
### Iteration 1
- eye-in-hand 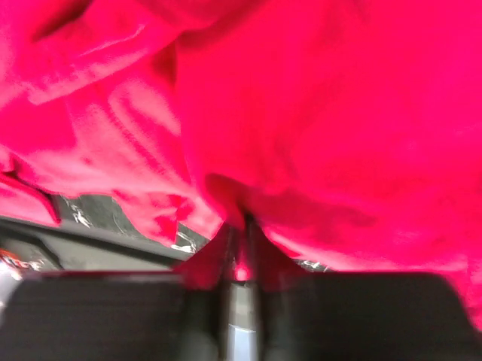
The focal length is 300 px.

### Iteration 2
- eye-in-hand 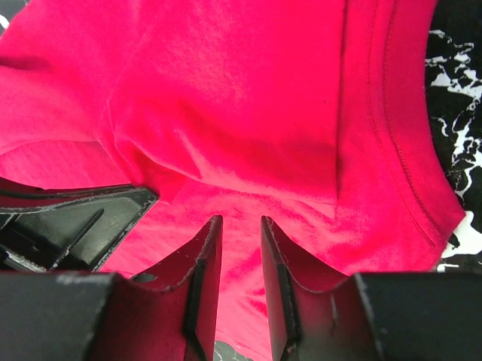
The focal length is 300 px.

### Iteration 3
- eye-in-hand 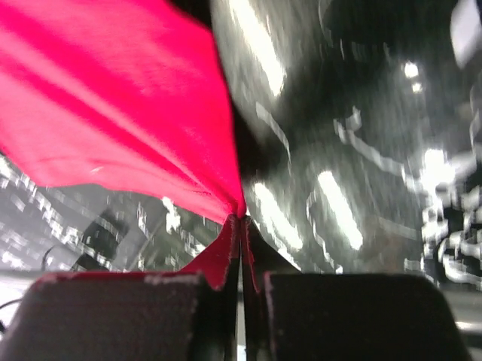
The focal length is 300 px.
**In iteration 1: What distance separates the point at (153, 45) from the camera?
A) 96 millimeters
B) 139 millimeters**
A) 96 millimeters

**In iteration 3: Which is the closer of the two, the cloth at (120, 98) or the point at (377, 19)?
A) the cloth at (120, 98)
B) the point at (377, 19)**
B) the point at (377, 19)

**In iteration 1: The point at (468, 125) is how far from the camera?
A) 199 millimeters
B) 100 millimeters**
B) 100 millimeters

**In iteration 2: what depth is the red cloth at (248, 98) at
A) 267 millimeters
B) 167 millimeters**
B) 167 millimeters

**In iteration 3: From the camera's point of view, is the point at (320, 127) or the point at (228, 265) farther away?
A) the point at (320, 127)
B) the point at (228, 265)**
A) the point at (320, 127)

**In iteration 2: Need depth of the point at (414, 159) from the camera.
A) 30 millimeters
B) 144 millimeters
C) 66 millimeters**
B) 144 millimeters

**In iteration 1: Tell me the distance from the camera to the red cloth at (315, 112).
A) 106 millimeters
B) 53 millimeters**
A) 106 millimeters

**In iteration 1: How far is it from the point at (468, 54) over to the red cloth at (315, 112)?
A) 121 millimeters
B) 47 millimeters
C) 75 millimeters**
B) 47 millimeters

